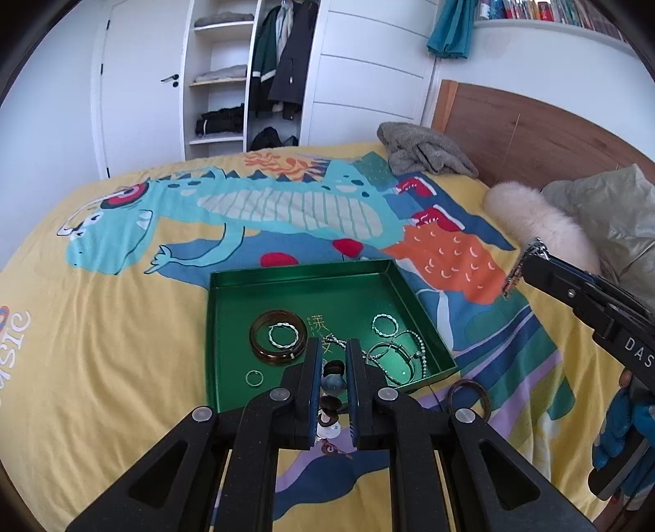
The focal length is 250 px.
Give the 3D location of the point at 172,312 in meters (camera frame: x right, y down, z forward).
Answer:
(-0.235, 0.049, 0.313)

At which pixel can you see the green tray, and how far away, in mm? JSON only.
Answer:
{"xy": [228, 283], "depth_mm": 364}

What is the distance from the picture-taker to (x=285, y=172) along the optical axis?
0.755 meters

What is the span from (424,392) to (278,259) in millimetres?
311

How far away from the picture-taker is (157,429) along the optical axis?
0.197 m

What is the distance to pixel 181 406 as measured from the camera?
226 millimetres

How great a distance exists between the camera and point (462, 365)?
31.1 cm

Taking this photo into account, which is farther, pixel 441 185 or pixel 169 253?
pixel 441 185

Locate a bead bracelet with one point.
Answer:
[332,385]

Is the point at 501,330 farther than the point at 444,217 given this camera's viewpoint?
No

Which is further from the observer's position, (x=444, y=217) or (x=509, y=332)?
(x=444, y=217)

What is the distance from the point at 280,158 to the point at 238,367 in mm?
826

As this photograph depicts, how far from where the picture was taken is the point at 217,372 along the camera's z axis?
0.266 metres

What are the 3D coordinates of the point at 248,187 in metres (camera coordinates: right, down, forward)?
(-0.234, -0.253, 0.637)

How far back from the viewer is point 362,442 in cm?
6.4

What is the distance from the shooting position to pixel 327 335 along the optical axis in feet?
1.098

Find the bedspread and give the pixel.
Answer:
[102,369]

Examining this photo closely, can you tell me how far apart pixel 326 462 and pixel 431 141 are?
84.5cm

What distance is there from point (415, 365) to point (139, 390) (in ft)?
1.195

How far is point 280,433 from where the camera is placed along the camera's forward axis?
6.6cm
